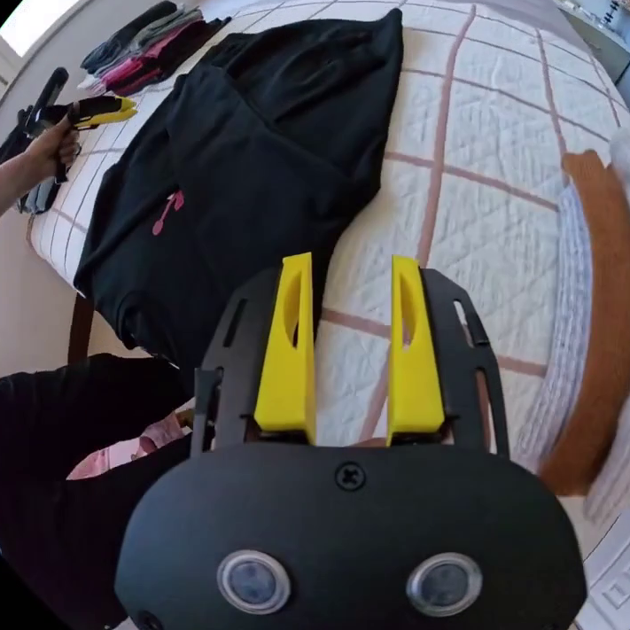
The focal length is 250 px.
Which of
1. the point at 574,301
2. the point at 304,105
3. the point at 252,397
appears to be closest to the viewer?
the point at 252,397

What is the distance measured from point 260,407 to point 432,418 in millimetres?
48

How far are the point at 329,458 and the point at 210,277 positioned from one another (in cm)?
25.6

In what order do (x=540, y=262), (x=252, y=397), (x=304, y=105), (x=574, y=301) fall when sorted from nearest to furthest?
(x=252, y=397)
(x=574, y=301)
(x=540, y=262)
(x=304, y=105)

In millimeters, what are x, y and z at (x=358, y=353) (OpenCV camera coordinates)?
(39, 35, 220)

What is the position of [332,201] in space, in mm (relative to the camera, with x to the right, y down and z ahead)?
(15, -111, 227)

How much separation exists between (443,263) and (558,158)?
0.238 metres

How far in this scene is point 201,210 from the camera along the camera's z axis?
0.273 meters

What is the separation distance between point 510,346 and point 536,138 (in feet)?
0.896

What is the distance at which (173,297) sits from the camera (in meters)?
0.279

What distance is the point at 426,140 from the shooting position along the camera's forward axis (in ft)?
0.715

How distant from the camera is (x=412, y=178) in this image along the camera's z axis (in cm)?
21.9

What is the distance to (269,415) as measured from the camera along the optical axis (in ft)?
0.218

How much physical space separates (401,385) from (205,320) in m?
0.249

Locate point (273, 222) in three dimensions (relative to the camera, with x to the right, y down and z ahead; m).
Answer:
(-0.045, -0.094, 0.244)

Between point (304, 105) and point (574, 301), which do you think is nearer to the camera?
point (574, 301)

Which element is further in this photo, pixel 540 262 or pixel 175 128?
pixel 175 128

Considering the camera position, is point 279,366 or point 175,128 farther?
point 175,128

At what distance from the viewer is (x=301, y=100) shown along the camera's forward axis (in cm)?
25.3

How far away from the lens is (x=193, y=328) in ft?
0.890

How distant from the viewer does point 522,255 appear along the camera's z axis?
183 millimetres

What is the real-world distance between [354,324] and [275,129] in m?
0.254

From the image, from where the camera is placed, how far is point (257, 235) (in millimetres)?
249
